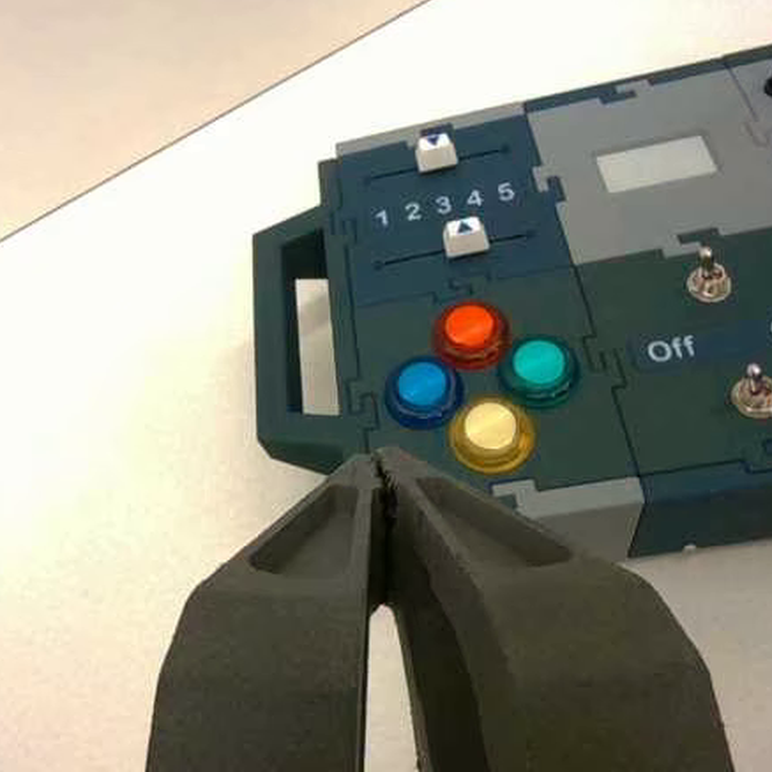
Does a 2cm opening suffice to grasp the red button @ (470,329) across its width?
no
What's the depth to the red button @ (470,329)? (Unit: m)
0.324m
